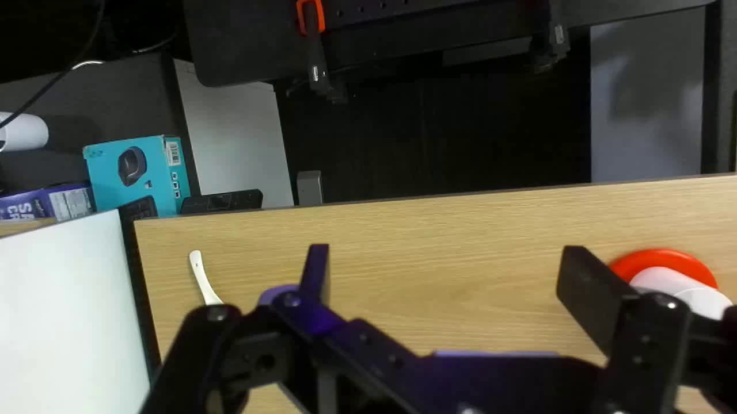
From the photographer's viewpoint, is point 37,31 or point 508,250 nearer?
point 508,250

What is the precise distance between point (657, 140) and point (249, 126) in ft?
3.035

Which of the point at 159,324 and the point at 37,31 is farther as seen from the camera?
the point at 37,31

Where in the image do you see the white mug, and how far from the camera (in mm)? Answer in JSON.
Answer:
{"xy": [680, 283], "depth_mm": 455}

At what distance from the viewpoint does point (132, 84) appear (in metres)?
0.828

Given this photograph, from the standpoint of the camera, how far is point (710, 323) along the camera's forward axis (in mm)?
114

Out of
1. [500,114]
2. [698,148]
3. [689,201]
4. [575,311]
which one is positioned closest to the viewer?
[575,311]

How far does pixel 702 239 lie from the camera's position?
509 mm

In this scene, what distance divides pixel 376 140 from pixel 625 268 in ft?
2.861

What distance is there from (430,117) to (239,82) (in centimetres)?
78.4

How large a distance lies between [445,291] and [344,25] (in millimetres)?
365

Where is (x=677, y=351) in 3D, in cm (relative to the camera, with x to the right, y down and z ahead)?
(6.5, 3.0, 8.9)

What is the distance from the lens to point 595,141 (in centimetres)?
111.9

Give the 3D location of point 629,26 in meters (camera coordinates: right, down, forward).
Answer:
(0.533, -0.374, 0.865)

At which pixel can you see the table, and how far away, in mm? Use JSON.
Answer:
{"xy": [437, 241], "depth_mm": 562}

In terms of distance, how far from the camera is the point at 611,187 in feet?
1.690

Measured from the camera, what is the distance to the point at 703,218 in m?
0.504

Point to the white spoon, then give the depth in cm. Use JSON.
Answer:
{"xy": [202, 278], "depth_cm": 62.1}

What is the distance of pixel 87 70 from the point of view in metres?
0.840

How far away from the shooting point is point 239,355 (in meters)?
0.106
